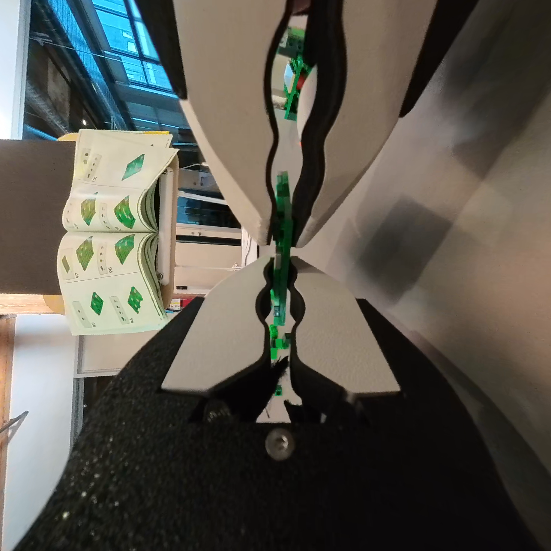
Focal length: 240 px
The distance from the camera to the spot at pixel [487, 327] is 8 cm.
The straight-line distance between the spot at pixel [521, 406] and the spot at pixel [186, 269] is 395 cm.
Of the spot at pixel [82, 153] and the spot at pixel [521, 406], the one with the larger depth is the spot at pixel [82, 153].
